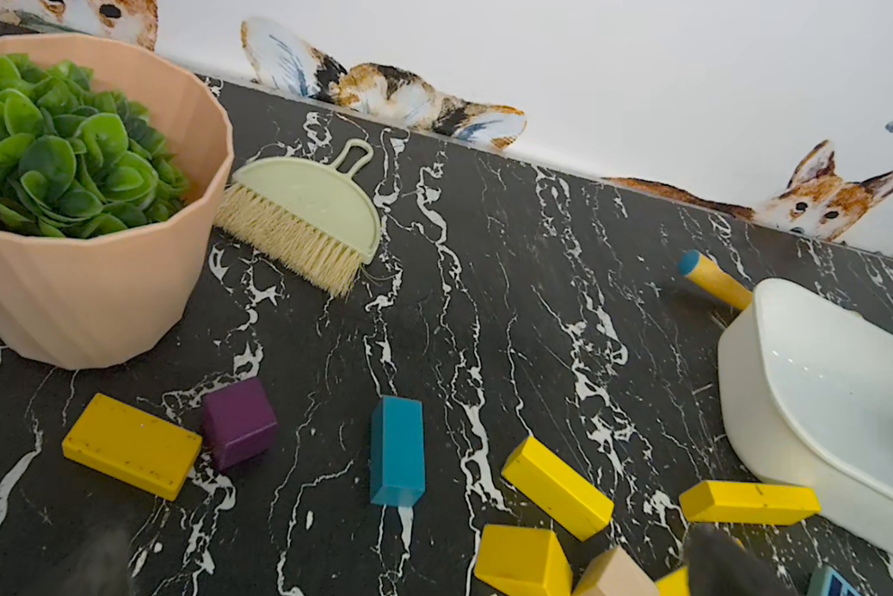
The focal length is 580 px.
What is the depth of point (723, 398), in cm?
45.1
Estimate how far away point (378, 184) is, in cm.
49.5
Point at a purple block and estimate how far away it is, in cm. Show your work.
Position in the image: (237, 426)
Endpoints: (225, 389), (250, 456)
Span in pixels = √((250 - 225)² + (456 - 389)²) = 72 px
Actual span ≈ 3.6 cm
Depth = focal length · actual span / span in pixels = 580 · 3.6 / 72 = 29.0 cm
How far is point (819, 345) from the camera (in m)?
0.50
